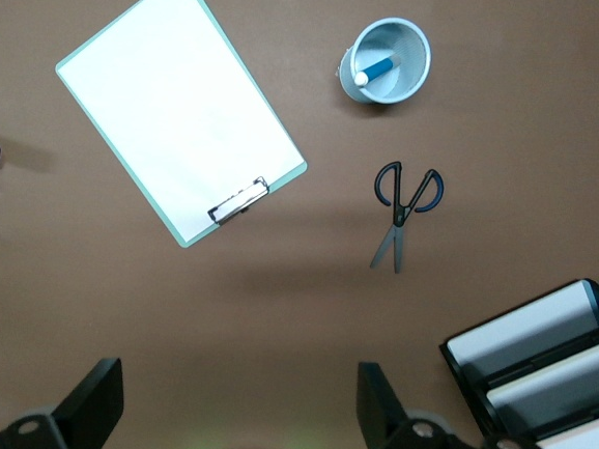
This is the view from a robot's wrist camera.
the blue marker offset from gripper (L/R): 13.4 cm right.
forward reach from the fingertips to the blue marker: 32.8 cm.
